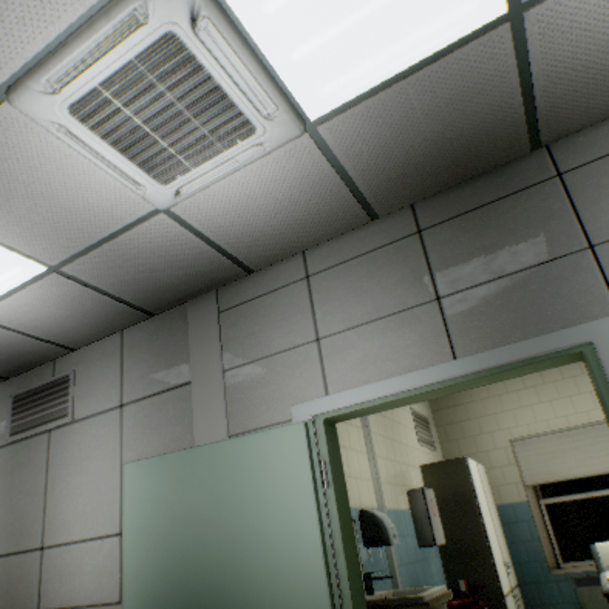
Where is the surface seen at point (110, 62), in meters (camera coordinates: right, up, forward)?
(-0.80, 0.99, 2.07)

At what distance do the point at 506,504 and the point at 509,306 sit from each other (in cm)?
516

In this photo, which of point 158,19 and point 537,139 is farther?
point 537,139

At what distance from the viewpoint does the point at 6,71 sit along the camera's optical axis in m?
2.09

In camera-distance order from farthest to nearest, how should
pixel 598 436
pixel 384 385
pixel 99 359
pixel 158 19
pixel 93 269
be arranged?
pixel 598 436
pixel 99 359
pixel 93 269
pixel 384 385
pixel 158 19

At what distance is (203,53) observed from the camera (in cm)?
211

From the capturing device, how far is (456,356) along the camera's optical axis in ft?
9.34

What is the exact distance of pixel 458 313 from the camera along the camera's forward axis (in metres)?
2.94

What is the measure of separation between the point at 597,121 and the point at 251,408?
2675 millimetres

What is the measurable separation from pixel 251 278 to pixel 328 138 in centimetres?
138

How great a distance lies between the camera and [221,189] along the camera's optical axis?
9.57 feet

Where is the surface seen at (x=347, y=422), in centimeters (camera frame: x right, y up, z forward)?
(38, -109, 446)

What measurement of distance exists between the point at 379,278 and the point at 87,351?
9.25 feet

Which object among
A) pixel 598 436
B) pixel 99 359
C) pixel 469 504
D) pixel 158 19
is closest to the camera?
pixel 158 19

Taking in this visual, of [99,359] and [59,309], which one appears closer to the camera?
[59,309]

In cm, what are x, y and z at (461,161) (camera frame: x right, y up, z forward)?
(91, 83, 304)

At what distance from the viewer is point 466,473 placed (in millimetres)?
5754

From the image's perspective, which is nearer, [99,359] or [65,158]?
[65,158]

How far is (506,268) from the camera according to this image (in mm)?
2902

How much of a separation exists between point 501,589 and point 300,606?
360cm

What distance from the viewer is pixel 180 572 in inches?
116

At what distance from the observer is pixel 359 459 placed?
4423 mm

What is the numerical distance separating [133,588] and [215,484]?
2.84 ft
